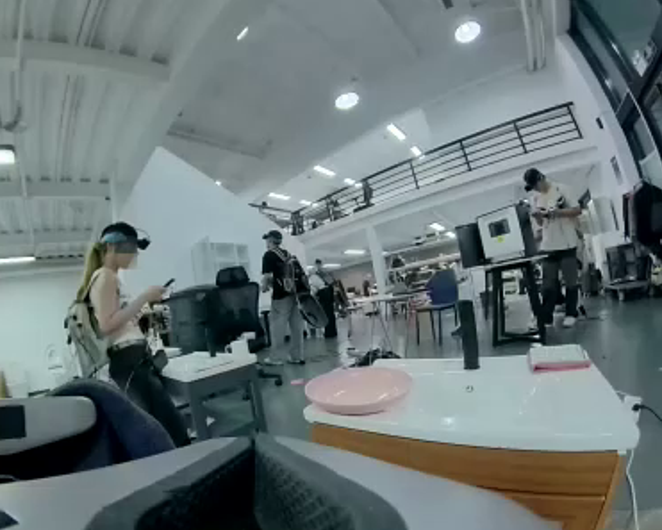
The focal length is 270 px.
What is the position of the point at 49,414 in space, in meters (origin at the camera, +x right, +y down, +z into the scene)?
(-0.161, 0.086, 0.087)

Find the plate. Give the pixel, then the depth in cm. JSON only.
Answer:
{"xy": [359, 389], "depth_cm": 65.3}

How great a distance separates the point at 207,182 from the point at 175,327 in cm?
288.6

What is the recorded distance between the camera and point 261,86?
15.354ft

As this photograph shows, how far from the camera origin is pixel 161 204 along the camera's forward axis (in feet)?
10.859

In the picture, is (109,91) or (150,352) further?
(109,91)

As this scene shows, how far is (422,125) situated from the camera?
612.9cm

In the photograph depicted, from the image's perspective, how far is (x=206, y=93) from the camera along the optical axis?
4383 millimetres

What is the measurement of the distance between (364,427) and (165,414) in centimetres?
109.1

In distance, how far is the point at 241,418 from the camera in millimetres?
1304

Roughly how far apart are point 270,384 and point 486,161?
5.933m

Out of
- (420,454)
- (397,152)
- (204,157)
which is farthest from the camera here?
(397,152)

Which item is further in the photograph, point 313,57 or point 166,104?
point 313,57

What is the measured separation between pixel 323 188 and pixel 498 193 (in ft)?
13.959

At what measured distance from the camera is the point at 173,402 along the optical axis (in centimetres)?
113.3

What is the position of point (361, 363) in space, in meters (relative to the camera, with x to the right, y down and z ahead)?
(0.270, 0.792, 2.166)

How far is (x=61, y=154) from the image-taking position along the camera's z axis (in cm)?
184.6

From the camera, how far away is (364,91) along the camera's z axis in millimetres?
5441
